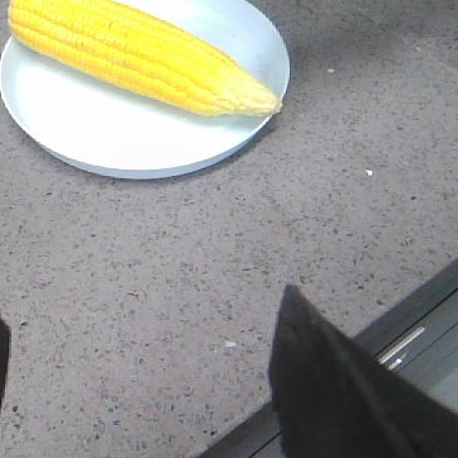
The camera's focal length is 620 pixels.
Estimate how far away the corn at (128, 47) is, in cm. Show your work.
Actual size ≈ 17.9 cm
Edge pixels: (10, 0), (279, 109)
Apparent size = sqrt((279 - 10)^2 + (109 - 0)^2) = 290 px
Distance = focal length * actual size / apparent size = 620 * 17.9 / 290 = 38.3 cm
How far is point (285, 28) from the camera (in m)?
0.439
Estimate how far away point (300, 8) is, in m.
0.452
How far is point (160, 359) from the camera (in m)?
0.293
